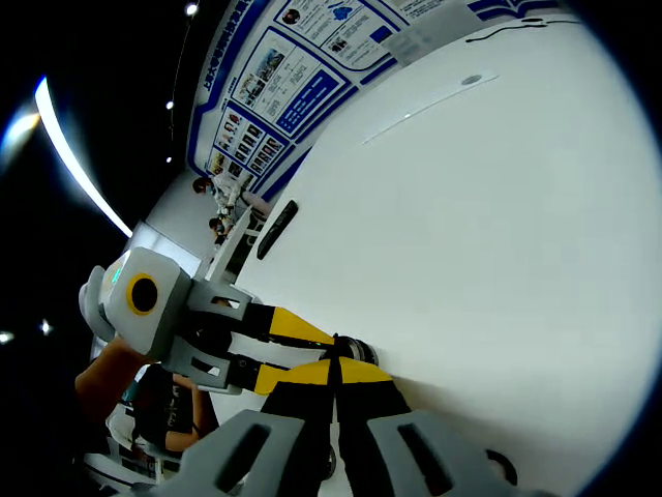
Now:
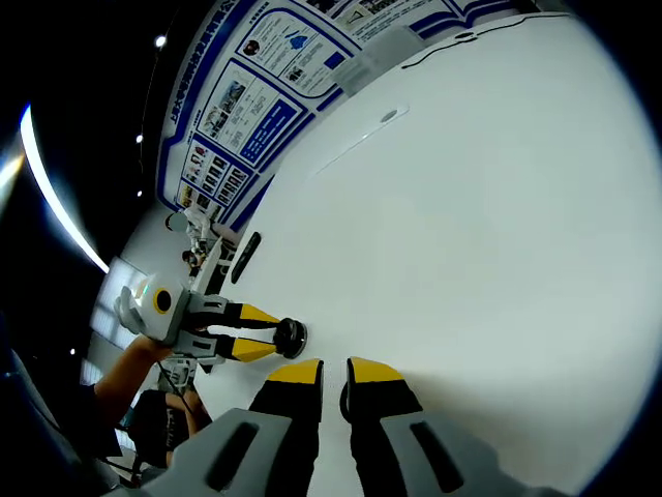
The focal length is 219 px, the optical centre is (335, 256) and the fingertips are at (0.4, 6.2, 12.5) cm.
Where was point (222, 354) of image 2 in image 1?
[238, 385]
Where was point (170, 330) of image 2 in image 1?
[156, 339]
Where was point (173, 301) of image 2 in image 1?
[161, 295]
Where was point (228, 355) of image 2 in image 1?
[247, 387]
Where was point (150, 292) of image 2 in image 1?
[122, 283]
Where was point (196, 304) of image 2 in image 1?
[199, 300]
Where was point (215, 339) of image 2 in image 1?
[228, 360]
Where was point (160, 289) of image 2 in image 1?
[139, 277]
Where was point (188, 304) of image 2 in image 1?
[188, 299]
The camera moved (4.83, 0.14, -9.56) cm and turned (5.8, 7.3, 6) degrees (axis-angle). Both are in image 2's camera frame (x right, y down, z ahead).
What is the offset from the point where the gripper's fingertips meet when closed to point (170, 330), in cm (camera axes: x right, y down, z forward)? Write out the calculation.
Same point in image 1: (156, 339)
Lens distortion: too large to triangulate
Depth ≈ 17.6 cm
Right of the camera ≈ -17.7 cm
Down from the camera ≈ 8.0 cm
From the fingertips = (right, down, depth) - fingertips = (-17.7, 8.0, 17.6) - (0.4, 6.2, 12.5) = (-18.1, 1.8, 5.1) cm
Between the fingers? no
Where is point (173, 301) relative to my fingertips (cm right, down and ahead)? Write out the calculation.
Same point in image 1: (161, 295)
Lens distortion: large, but it mostly cancels out here
With the camera's turn undone = (161, 295) rotated by (-5.8, -7.3, -6) degrees = (111, 347)
Parallax in x = 111 - 173 = -62 px
Pixels from centre = 111 - 335 = -224 px
Depth = (focal length · move right - pixels from centre · move ahead) / parallax = (219 · 4.83 - (-224) · (-9.56)) / (-62) = (1057.77 - 2141.44) / (-62) = -1083.67 / (-62) = 17.5 cm
Right of the camera ≈ -16.5 cm
Down from the camera ≈ 4.6 cm
From the fingertips = (right, down, depth) - fingertips = (-16.5, 4.6, 17.5) - (0.4, 6.2, 12.5) = (-16.9, -1.6, 5.0) cm
Between the fingers? no
